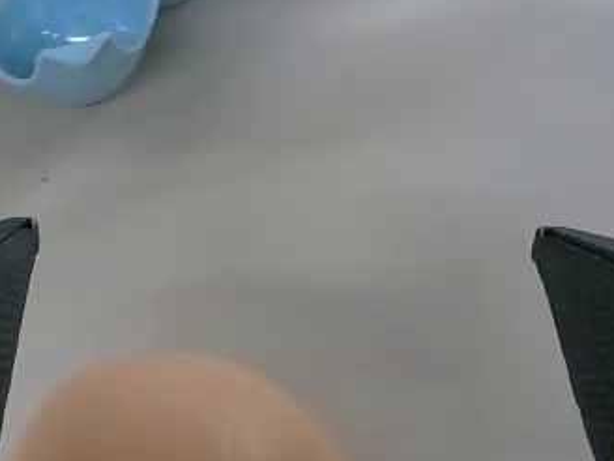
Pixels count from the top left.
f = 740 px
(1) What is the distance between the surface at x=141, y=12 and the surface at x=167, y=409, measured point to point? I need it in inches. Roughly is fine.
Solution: Approx. 5 in.
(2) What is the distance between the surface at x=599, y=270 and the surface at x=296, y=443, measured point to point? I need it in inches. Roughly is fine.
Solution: Approx. 2 in.
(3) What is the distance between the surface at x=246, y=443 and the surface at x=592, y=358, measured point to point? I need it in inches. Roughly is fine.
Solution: Approx. 2 in.
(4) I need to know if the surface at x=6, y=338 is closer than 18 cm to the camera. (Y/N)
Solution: Y.
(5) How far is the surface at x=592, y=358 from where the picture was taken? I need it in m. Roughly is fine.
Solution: Approx. 0.09 m.
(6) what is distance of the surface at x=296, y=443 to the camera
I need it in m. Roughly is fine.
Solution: Approx. 0.11 m.
